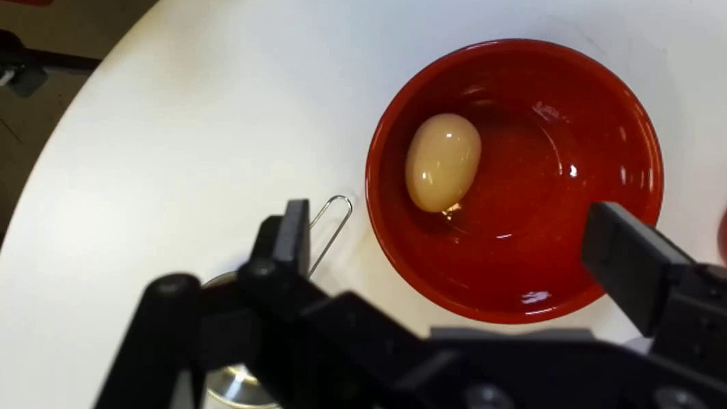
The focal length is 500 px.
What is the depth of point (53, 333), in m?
0.40
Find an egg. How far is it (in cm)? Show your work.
Location: (444, 163)
Edge pixels: (423, 211), (459, 115)
Size in pixels = √((459 - 423)² + (211 - 115)²) = 103 px
True size ≈ 6.7 cm
Depth = focal length · true size / size in pixels = 500 · 6.7 / 103 = 32.5 cm
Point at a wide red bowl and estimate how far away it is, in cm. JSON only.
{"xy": [549, 232], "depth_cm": 33.6}
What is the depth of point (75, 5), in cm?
118.8
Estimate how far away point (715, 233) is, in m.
0.34
